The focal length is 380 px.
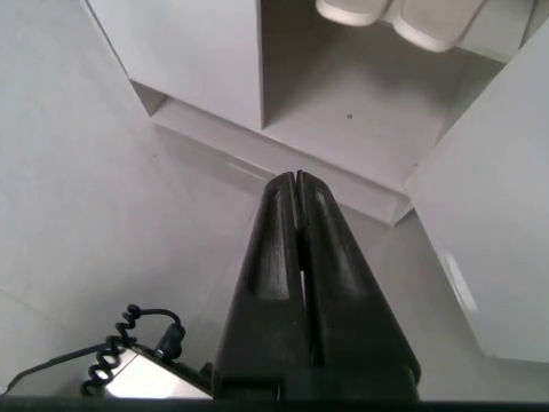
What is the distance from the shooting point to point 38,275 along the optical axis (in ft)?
2.361

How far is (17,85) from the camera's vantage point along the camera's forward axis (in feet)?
2.808

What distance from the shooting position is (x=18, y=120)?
0.822 metres

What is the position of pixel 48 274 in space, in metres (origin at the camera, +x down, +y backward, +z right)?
(0.133, -0.719, -0.442)

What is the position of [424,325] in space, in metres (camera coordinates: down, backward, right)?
(0.214, -0.675, 0.269)

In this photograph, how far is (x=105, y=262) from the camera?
0.720 m

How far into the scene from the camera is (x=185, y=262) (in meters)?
0.714

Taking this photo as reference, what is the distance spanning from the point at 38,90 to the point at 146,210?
0.411 meters

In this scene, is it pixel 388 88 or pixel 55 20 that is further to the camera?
pixel 55 20

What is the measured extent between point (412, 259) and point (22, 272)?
757mm

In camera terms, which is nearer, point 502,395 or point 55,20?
point 502,395

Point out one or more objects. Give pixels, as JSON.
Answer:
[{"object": "open door", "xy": [546, 229]}]

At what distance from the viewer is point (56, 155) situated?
0.790 m

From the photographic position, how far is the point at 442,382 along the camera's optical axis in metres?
0.646

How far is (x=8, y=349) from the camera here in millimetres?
685

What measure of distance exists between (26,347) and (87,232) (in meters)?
0.234

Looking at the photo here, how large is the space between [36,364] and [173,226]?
353 mm
